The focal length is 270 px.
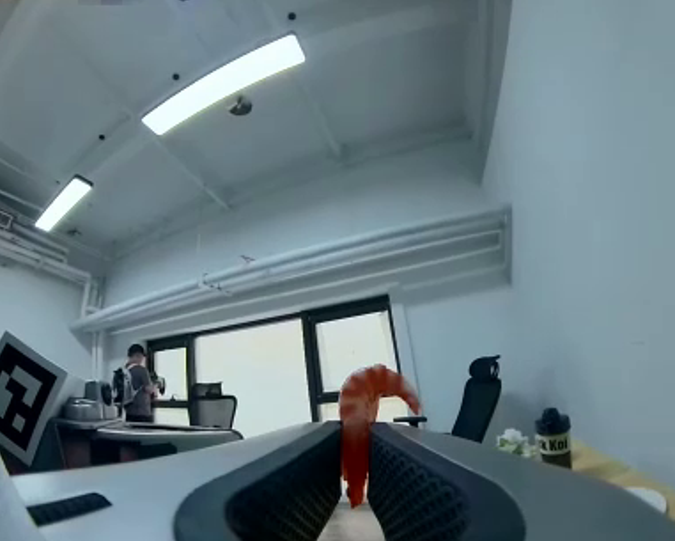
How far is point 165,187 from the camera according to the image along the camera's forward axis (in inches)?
112.61

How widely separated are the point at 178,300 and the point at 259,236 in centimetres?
116.1

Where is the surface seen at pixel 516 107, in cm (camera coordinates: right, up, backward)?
(98.0, 94.9, -122.1)

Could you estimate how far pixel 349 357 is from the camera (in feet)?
8.33

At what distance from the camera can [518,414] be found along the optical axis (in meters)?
1.65

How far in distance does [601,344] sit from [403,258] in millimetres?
1665

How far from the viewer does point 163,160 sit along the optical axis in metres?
2.52

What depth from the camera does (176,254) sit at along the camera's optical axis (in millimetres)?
3159

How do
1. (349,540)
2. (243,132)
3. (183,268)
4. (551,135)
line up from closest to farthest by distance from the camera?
(551,135)
(349,540)
(243,132)
(183,268)

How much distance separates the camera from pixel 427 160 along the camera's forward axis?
245.3cm

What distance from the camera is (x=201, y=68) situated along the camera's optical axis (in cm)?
181.2

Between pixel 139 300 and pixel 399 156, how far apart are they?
310.6 cm

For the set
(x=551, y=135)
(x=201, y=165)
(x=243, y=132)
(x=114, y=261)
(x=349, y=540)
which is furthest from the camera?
(x=114, y=261)

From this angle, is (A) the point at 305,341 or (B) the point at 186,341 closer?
(A) the point at 305,341

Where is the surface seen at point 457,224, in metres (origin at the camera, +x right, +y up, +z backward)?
(0.848, 0.340, -1.791)

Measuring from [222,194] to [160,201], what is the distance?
84.8 cm

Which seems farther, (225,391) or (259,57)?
(225,391)

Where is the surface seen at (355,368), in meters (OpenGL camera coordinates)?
(0.165, -0.949, -2.495)

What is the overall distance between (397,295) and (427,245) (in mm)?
498

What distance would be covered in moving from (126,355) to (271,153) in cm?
343.2

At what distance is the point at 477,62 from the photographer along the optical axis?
1690 millimetres

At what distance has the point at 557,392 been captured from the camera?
1303 mm

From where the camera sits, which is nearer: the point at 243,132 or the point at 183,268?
the point at 243,132
